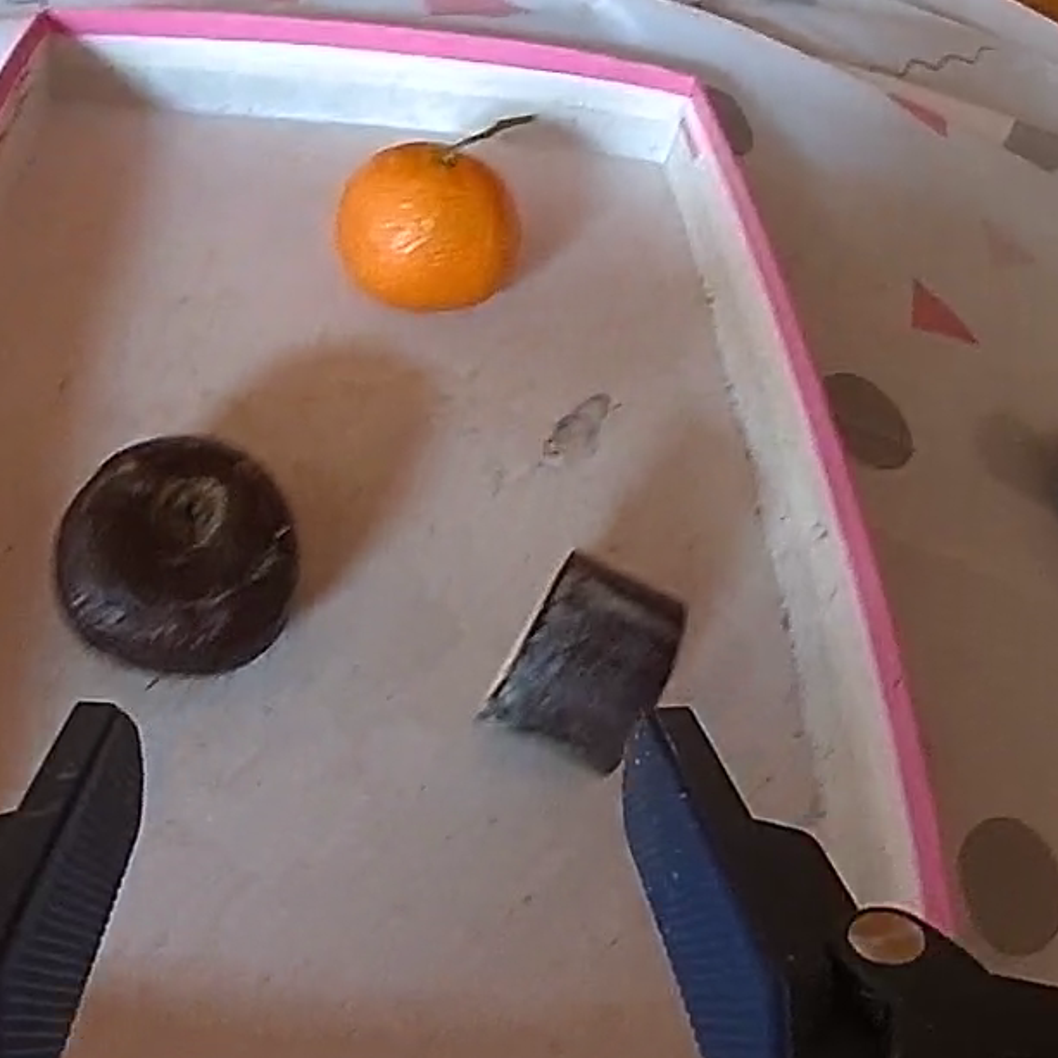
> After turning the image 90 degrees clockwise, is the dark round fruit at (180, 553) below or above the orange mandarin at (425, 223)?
above
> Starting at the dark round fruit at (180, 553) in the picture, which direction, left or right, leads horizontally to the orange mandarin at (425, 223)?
right
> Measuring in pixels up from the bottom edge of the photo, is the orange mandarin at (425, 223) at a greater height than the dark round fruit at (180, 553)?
yes
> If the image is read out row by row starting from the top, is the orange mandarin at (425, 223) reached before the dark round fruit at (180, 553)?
yes
